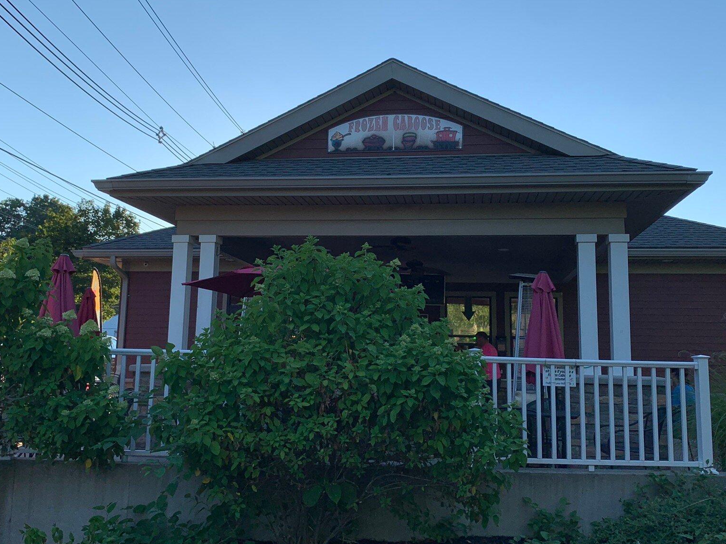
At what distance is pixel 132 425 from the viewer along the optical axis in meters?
5.02

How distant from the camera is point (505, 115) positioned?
8.56m

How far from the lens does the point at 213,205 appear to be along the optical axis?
8363 mm

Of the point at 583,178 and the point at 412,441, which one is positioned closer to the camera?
the point at 412,441

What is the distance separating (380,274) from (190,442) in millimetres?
1608

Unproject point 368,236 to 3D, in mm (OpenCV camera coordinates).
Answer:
(66, -445, 8357)

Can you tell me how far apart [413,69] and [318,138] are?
1.60 metres

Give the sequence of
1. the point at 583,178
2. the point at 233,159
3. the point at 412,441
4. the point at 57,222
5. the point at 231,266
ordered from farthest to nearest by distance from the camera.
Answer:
the point at 57,222, the point at 231,266, the point at 233,159, the point at 583,178, the point at 412,441

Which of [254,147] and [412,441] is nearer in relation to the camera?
[412,441]

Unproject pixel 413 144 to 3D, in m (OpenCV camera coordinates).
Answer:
(0.68, -1.73, 9.08)

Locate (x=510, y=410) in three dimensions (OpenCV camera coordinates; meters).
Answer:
(1.03, 0.97, 4.77)

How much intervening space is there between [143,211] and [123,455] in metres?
4.44

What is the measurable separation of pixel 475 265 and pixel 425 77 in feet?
12.7

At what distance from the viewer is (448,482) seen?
181 inches

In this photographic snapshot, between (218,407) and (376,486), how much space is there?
4.27 ft

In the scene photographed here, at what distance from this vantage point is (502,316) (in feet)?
41.8

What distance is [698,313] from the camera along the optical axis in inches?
448

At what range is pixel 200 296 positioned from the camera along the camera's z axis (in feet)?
27.2

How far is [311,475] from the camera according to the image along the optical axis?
15.1ft

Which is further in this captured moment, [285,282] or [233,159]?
[233,159]

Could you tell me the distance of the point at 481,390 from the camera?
4386 millimetres

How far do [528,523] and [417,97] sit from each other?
592 centimetres

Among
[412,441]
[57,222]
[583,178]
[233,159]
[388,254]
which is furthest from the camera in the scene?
[57,222]
